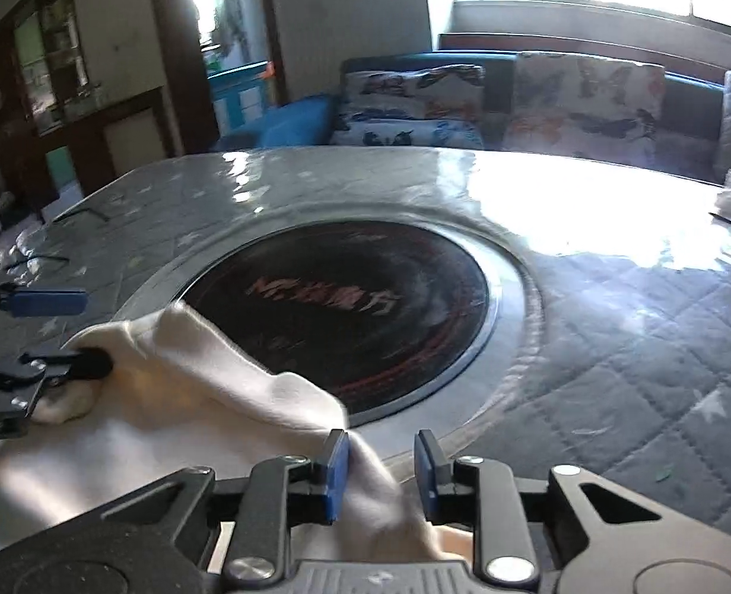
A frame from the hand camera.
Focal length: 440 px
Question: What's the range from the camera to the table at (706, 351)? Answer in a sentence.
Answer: The photo places the table at (706, 351) at a depth of 19.6 centimetres.

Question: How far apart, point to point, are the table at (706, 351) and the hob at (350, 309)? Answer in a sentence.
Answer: A string stretched from the table at (706, 351) to the hob at (350, 309) would measure 22.4 centimetres.

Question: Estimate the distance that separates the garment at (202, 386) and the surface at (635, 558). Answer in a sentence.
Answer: The distance of the garment at (202, 386) from the surface at (635, 558) is about 17.0 centimetres.

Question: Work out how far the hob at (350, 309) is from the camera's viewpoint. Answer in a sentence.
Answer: The hob at (350, 309) is at a depth of 28.1 centimetres.

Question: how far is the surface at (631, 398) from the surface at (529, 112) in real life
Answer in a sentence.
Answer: The vector from the surface at (529, 112) to the surface at (631, 398) has a length of 161.4 centimetres.

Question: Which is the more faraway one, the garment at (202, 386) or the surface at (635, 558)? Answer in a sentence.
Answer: Of the two, the garment at (202, 386) and the surface at (635, 558), the farther is the garment at (202, 386).

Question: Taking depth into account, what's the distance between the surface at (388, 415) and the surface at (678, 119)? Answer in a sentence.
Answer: The actual distance between the surface at (388, 415) and the surface at (678, 119) is close to 180.1 centimetres.

